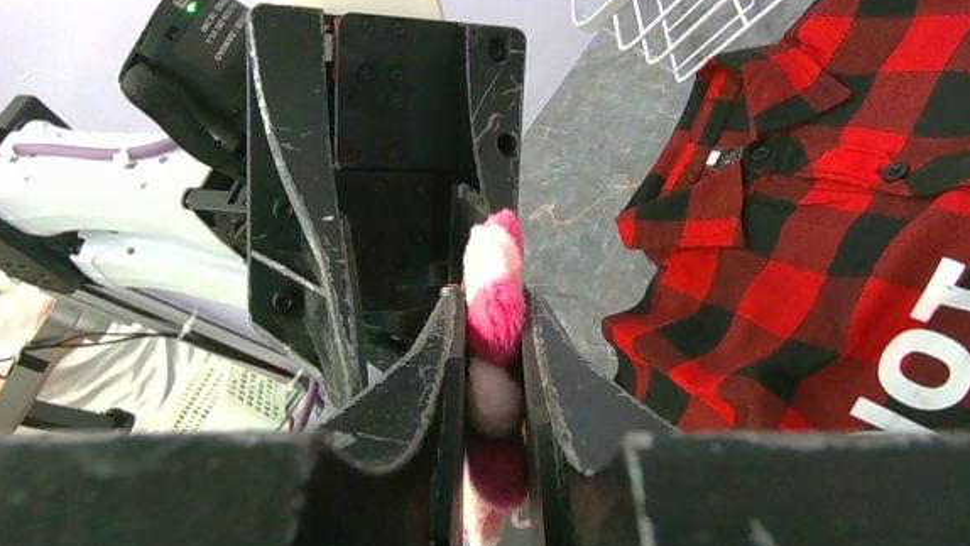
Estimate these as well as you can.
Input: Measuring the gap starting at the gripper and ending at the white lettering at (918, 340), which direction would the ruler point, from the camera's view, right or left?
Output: right
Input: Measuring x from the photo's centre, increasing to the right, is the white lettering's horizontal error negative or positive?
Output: positive
